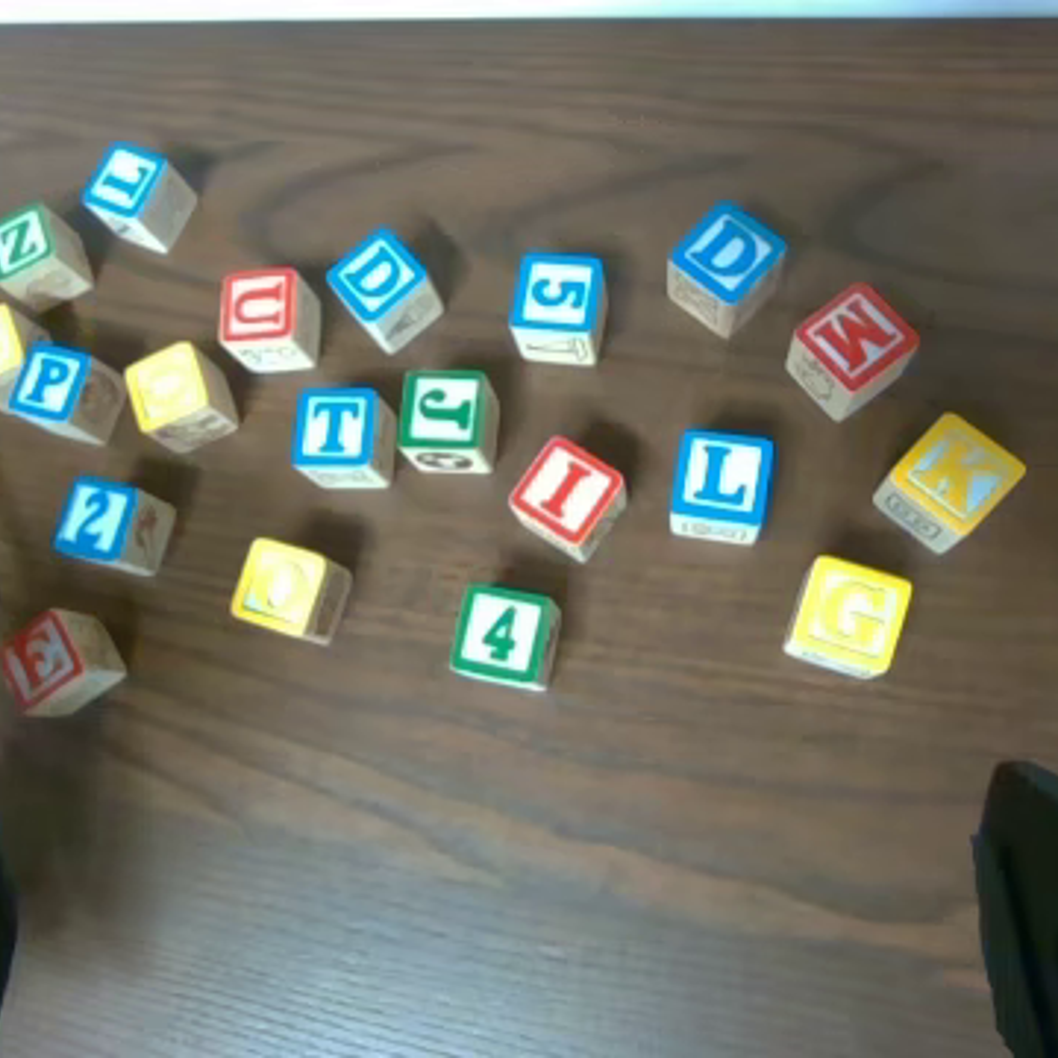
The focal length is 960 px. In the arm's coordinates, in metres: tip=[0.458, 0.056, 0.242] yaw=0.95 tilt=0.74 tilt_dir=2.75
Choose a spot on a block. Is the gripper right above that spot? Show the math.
Block: at (959, 471)
Where the gripper would land: (610, 832)
Error right in the image ≈ 0.116 m
Error up in the image ≈ 0.111 m
Image right, in the arm's axes = (cos(yaw), sin(yaw)) = (cos(0.95), sin(0.95)) = (0.582, 0.813)
Image up, in the arm's axes = (-sin(yaw), cos(yaw)) = (-0.813, 0.582)
Move = error right × image right + error up × image up = 0.116 × (0.582, 0.813) + 0.111 × (-0.813, 0.582) = (-0.023, 0.159) m
Target = tip + move = (0.458, 0.056) + (-0.023, 0.159) = (0.435, 0.215) m
Distance to move = √((-0.023)² + 0.159²) = 0.161 m
Lined up (within 0.02 m)? 0.161 ≥ 0.02, so no
